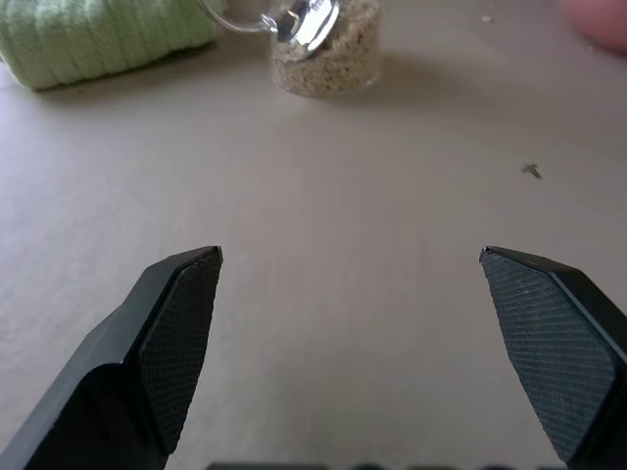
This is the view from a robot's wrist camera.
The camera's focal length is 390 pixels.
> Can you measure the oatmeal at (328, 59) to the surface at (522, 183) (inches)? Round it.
5 inches.
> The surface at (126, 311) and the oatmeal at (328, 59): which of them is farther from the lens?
The oatmeal at (328, 59).
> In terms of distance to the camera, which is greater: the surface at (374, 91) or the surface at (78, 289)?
The surface at (374, 91).
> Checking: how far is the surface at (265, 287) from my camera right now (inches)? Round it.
5 inches.
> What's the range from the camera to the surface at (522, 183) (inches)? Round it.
6 inches.
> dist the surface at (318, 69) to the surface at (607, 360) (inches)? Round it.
8 inches.
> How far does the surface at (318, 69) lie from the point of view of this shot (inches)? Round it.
8 inches.
